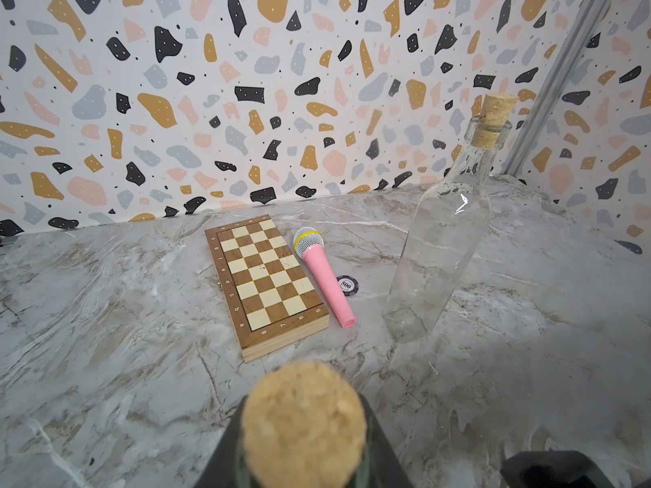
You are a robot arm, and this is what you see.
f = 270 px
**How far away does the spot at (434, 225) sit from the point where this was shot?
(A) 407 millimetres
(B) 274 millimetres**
B

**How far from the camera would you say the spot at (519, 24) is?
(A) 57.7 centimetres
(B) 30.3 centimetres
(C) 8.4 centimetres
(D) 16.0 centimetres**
A

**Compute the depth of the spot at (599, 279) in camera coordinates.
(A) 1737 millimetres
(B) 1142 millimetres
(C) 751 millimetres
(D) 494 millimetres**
D

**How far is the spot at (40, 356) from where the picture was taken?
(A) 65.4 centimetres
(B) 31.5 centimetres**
B

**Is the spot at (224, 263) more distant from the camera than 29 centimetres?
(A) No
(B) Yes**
B

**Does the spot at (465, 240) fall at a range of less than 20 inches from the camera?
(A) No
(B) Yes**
B

